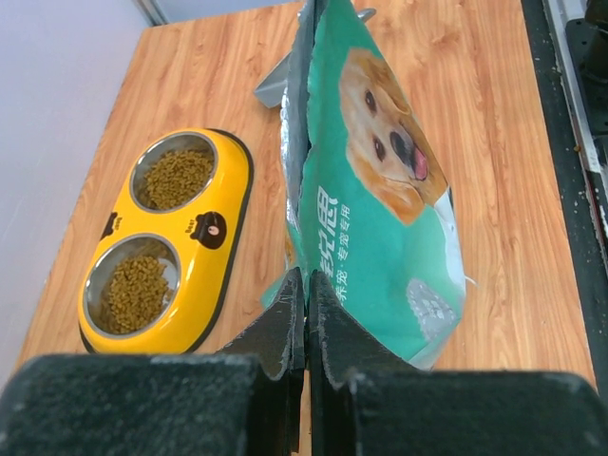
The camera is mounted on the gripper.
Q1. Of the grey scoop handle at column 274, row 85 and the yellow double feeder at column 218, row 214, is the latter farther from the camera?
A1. No.

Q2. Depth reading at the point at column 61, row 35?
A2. 662 mm.

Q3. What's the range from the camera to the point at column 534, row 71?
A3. 561 mm.

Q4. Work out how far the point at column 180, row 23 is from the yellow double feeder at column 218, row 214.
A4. 510 mm.

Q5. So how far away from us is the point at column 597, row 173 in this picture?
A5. 473 mm.

